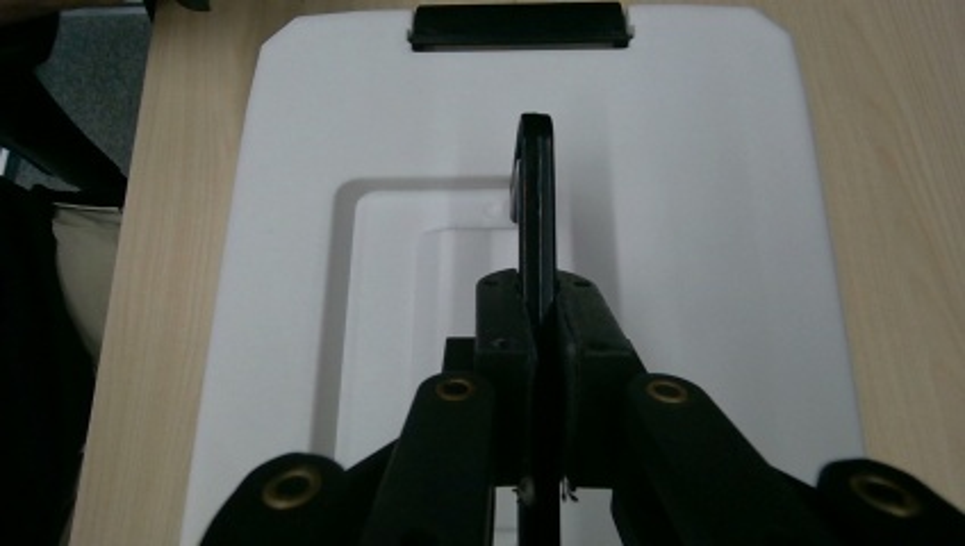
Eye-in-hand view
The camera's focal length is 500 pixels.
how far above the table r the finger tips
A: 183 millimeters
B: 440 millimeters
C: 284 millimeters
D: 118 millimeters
A
